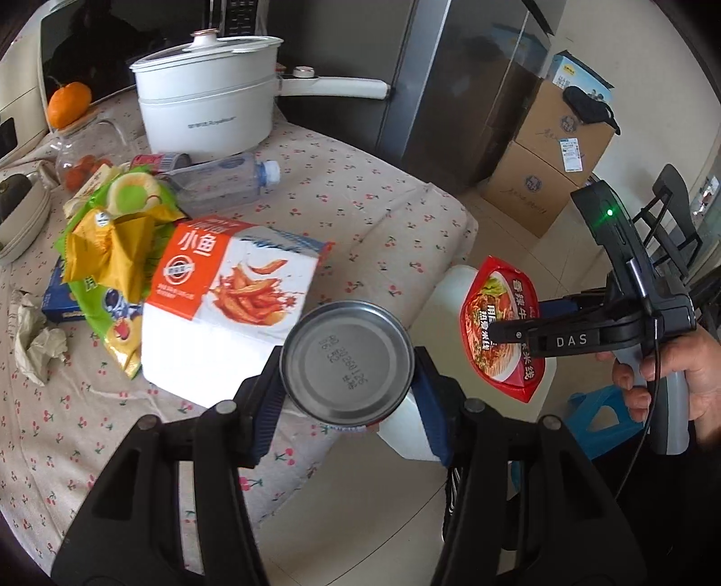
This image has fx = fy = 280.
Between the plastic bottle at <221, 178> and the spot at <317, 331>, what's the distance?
23.3 cm
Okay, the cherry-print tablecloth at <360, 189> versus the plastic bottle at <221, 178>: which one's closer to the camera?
The plastic bottle
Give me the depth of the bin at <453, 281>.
37.6 cm
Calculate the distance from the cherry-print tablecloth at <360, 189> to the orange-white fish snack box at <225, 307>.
24.8 cm
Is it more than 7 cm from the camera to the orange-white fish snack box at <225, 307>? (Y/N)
Y
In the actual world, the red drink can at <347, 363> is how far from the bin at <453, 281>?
31.6 cm
